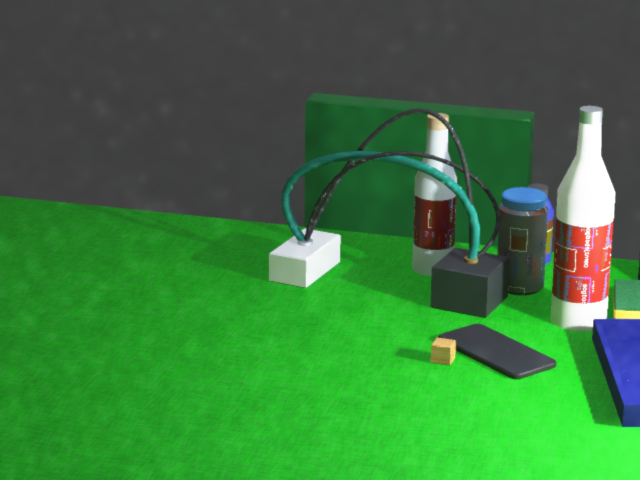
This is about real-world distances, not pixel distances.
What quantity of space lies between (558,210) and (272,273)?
1.421 feet

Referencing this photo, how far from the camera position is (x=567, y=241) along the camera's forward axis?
2.722 meters

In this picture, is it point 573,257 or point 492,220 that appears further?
point 492,220

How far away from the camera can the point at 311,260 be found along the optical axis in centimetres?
288.9

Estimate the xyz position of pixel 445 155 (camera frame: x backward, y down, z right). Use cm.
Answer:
(-289.5, -12.0, 17.8)

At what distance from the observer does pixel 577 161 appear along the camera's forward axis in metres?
2.702

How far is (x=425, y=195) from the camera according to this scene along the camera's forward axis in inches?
114.22

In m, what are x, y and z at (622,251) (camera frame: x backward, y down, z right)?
(-4.849, 0.027, 0.717)

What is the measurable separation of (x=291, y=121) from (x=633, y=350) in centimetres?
316.2

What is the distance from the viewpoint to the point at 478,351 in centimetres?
267.1

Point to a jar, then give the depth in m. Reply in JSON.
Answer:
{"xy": [524, 238], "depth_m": 2.838}

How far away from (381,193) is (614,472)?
251.6cm

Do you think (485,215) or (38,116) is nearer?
(485,215)

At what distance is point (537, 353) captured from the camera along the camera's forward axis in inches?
104.99

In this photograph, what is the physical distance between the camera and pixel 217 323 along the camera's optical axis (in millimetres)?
2769

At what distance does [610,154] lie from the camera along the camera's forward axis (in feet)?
18.151

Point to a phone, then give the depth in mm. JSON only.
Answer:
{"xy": [499, 351], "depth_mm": 2671}

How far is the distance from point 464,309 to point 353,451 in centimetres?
44.9

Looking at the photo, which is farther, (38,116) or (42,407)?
(38,116)
